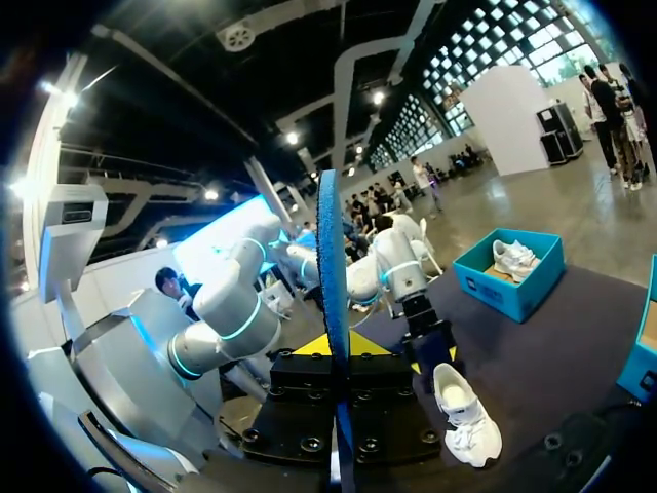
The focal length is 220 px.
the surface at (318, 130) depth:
6.2m
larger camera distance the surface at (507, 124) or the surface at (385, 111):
the surface at (385, 111)
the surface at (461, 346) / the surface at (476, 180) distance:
6.7m
